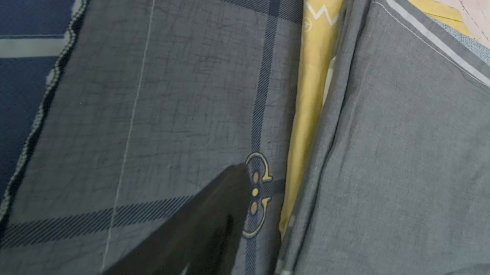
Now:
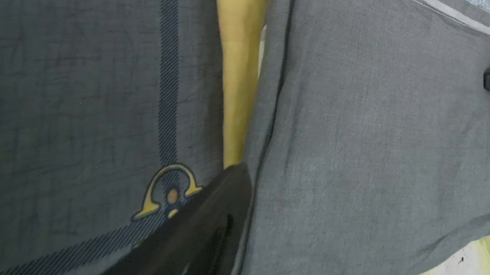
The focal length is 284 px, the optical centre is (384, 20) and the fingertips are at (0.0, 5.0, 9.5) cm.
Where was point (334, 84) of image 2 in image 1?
[378, 111]
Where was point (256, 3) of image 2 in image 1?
[329, 39]
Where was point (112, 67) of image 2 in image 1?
[234, 69]
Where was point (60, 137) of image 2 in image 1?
[200, 112]
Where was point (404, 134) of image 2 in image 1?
[425, 167]
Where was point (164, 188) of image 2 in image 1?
[252, 169]
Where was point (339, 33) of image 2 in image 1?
[385, 72]
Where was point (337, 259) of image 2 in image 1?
[368, 262]
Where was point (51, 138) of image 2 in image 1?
[195, 112]
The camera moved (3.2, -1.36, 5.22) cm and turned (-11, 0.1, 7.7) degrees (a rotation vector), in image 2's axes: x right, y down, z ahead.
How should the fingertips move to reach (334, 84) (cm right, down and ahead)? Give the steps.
Match in image 1: (378, 111)
Lens distortion: small
With the camera's turn undone = (378, 111) rotated by (11, -0.1, -7.7) degrees = (386, 54)
Disparity in x = 386 - 334 = 52 px
Pixels from centre = 386 - 384 = 2 px
Depth = (focal length * move right - pixels from centre * move ahead) / disparity = (284 * 3.2 - 2 * 5.22) / 52 = (908.8 - 10.44) / 52 = 898.36 / 52 = 17.3 cm
Right of the camera ~ -3.1 cm
Down from the camera ~ 3.7 cm
Offset = (right, down, depth) - fingertips = (-3.1, 3.7, 17.3) - (0.0, 5.0, 9.5) = (-3.1, -1.3, 7.8) cm
Is that point where the fingertips would close? no
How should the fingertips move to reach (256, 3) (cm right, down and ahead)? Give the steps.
Match in image 1: (329, 39)
Lens distortion: small
With the camera's turn undone = (329, 39) rotated by (11, -0.1, -7.7) degrees = (328, -8)
Disparity in x = 328 - 256 = 72 px
Pixels from centre = 328 - 384 = -56 px
Depth = (focal length * move right - pixels from centre * move ahead) / disparity = (284 * 3.2 - (-56) * 5.22) / 72 = (908.8 - (-292.32)) / 72 = 1201.12 / 72 = 16.7 cm
Right of the camera = (x - centre x) * depth / focal length = (256 - 384) * 16.7 / 284 = -7.5 cm
Down from the camera = (y - centre y) * depth / focal length = (3 - 20) * 16.7 / 284 = -1.0 cm
Offset = (right, down, depth) - fingertips = (-7.5, -1.0, 16.7) - (0.0, 5.0, 9.5) = (-7.5, -6.0, 7.2) cm
Is that point where the fingertips would close? no
